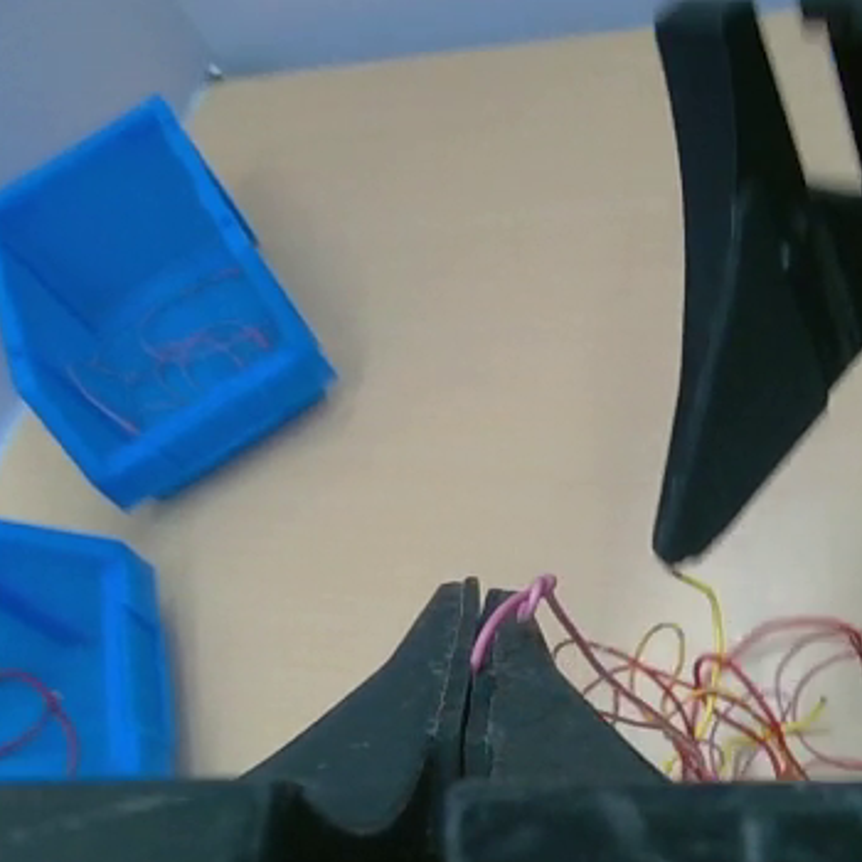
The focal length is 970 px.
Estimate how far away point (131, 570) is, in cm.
51.8
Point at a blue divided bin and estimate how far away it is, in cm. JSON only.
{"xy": [161, 350], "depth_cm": 67.4}
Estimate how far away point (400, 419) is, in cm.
58.4
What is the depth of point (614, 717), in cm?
44.4
